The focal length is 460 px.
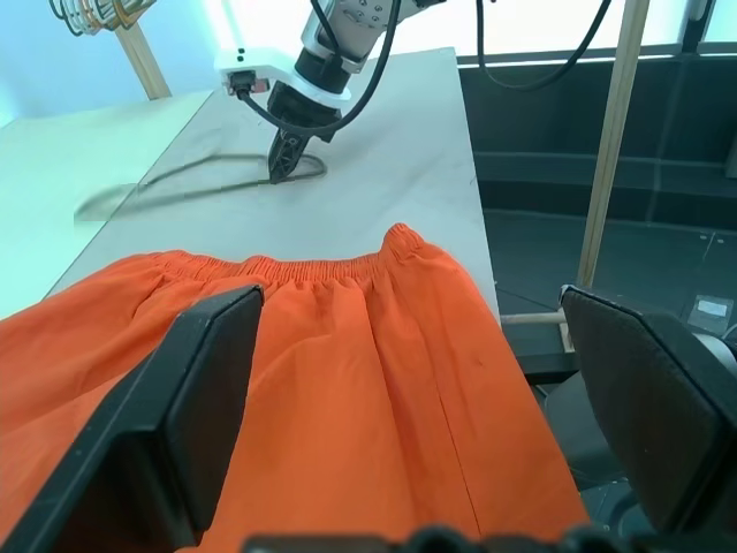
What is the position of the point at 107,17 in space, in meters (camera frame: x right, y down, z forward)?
(-0.356, -0.353, 0.616)

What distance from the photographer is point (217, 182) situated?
49.4 centimetres

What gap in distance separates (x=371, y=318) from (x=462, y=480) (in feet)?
0.384

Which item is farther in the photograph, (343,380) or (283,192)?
(283,192)

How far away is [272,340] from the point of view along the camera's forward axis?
0.960 ft

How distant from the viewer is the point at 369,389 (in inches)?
9.71

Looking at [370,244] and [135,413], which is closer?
[135,413]

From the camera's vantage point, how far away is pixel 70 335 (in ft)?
1.007

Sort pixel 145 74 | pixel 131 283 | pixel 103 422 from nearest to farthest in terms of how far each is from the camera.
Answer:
pixel 103 422 < pixel 131 283 < pixel 145 74

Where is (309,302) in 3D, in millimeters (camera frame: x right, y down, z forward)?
(-40, 19, 315)

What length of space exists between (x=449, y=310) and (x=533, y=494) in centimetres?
11.8

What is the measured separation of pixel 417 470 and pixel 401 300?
0.117 metres

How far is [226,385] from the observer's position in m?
0.079

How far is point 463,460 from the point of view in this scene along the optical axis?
8.64 inches

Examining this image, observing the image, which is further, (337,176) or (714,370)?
(337,176)

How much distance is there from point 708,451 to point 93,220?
21.86 inches

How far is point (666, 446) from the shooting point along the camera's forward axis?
69 mm

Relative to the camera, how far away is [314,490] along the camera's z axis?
0.719ft

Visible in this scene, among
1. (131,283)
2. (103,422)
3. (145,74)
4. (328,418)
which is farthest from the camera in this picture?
(145,74)

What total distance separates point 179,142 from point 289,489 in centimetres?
50.5

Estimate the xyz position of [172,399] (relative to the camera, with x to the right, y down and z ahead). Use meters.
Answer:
(-0.027, 0.017, 0.062)

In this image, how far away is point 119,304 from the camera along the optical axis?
0.326 meters

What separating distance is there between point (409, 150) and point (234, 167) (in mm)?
197
